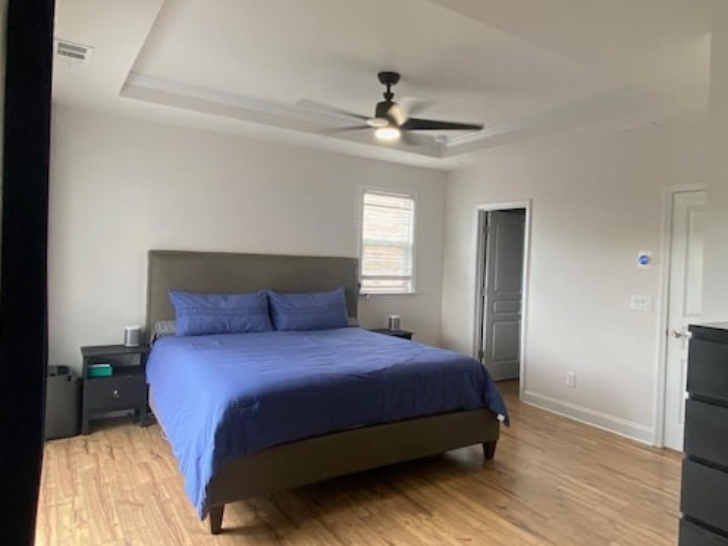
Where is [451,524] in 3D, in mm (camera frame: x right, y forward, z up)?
(469, 2708, -1338)

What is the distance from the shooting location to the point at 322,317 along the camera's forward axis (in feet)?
15.7

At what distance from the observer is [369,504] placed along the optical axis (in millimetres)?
2949

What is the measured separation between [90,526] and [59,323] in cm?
203

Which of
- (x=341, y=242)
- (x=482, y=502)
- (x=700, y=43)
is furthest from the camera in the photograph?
(x=341, y=242)

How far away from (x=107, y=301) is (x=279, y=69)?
240cm

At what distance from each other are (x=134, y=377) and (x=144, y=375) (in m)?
0.08

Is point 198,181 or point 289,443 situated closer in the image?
point 289,443

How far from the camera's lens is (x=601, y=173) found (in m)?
4.35

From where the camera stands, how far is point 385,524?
272 centimetres

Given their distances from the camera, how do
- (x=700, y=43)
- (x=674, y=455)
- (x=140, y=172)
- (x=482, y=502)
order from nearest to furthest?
(x=700, y=43), (x=482, y=502), (x=674, y=455), (x=140, y=172)

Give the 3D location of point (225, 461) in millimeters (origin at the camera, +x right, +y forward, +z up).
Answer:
(-668, 2556, -917)

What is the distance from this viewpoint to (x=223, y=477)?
8.49ft

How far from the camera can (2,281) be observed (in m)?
1.73

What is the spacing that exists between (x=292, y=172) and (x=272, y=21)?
7.98 ft

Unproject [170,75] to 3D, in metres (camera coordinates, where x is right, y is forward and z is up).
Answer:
(-1.38, 3.77, 1.42)

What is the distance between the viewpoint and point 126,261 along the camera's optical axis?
444 centimetres

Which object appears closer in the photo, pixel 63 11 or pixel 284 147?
pixel 63 11

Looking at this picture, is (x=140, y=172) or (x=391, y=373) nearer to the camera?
(x=391, y=373)

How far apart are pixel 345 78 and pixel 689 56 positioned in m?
2.10

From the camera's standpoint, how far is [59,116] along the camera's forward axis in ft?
13.5

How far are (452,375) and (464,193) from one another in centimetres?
303

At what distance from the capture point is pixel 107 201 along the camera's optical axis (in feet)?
14.3
